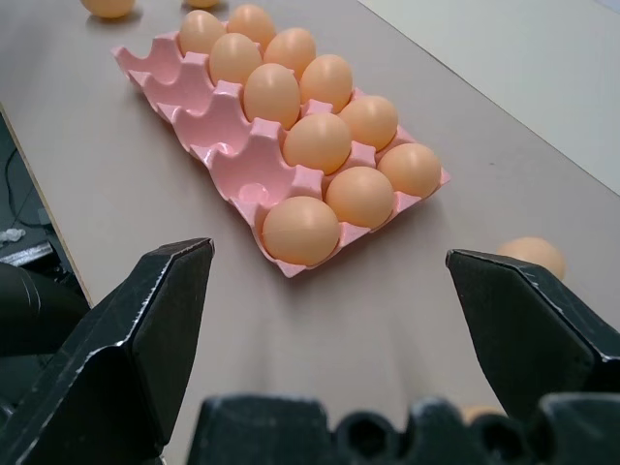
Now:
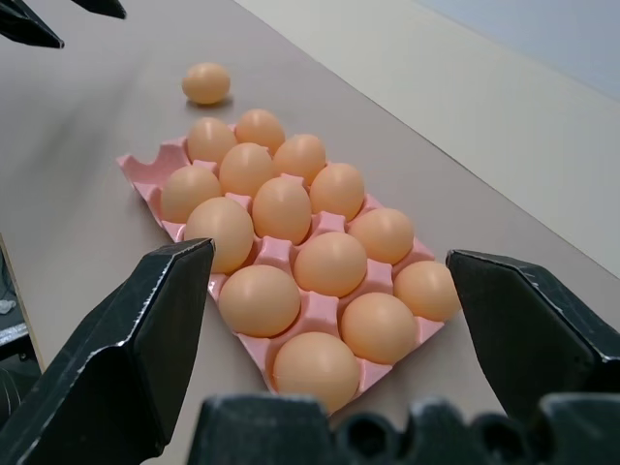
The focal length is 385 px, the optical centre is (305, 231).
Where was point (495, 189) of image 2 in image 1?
[485, 94]
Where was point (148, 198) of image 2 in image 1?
[143, 83]
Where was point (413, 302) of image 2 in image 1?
[393, 178]
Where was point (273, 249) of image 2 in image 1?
[263, 128]
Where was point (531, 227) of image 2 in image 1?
[516, 128]
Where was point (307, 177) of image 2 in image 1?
[297, 70]
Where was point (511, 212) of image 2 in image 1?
[497, 115]
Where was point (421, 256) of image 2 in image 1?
[404, 141]
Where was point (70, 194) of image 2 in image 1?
[66, 87]
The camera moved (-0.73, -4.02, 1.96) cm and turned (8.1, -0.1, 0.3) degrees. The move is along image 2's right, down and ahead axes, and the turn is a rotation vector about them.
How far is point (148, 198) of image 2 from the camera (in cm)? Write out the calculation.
In image 1: (143, 83)
Lens distortion: small
With the camera's turn undone = (143, 83) rotated by (-8.1, 0.1, -0.3) degrees = (150, 144)
Shift in y = 144 - 198 = -54 px
Pixels from centre = 144 - 231 = -87 px
Depth = (focal length * move down - pixels from centre * move ahead) / shift = (385 * (-4.02) - (-87) * 1.96) / (-54) = (-1547.7 - (-170.52)) / (-54) = -1377.18 / (-54) = 25.5 cm
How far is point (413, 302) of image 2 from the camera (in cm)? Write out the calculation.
In image 1: (393, 178)
Lens distortion: small
With the camera's turn undone = (393, 178) rotated by (-8.1, 0.1, -0.3) degrees = (393, 232)
Shift in y = 232 - 302 = -70 px
Pixels from centre = 232 - 231 = 1 px
Depth = (focal length * move down - pixels from centre * move ahead) / shift = (385 * (-4.02) - 1 * 1.96) / (-70) = (-1547.7 - 1.96) / (-70) = -1549.66 / (-70) = 22.1 cm
